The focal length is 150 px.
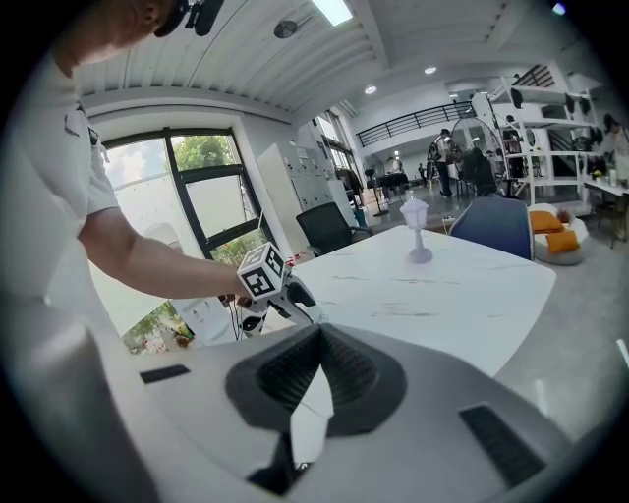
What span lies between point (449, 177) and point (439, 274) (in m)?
3.79

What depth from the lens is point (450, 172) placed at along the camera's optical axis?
2.43 m

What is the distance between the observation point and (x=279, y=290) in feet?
0.82

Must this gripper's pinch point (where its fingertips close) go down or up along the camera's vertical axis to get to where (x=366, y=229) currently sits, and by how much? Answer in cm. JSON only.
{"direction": "up", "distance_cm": 24.4}

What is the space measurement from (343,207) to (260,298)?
249.2 centimetres

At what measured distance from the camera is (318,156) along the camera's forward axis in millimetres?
2139

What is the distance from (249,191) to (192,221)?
904mm

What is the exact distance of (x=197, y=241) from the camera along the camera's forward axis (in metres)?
1.30

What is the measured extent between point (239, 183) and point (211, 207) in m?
0.57

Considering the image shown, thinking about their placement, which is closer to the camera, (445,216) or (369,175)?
(445,216)

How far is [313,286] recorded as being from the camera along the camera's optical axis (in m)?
0.51

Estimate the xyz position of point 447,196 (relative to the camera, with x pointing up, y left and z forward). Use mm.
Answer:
(1249, -2988, 2744)

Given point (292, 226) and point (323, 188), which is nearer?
point (292, 226)

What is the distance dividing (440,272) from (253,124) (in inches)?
104.57

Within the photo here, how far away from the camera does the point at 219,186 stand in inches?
64.21

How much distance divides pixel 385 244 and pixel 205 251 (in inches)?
67.20

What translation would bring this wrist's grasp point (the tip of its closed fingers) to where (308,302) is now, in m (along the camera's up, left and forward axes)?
(-0.081, 0.025, 0.259)

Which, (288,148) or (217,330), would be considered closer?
(217,330)

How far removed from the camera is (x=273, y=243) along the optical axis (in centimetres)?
215.2

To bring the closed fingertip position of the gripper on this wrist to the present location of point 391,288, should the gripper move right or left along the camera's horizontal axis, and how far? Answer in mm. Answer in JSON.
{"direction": "right", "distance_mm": 189}

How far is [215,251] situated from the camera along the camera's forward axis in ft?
5.19

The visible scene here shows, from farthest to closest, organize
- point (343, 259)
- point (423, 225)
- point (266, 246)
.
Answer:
1. point (343, 259)
2. point (423, 225)
3. point (266, 246)

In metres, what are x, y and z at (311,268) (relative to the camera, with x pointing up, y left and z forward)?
(-0.084, 0.043, 0.656)

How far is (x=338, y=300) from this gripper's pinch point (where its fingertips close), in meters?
0.30

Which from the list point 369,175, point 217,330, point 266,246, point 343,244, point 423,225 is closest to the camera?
point 266,246

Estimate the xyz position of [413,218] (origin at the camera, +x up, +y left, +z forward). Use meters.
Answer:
(0.085, -0.251, 0.361)

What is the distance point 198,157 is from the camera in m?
1.35
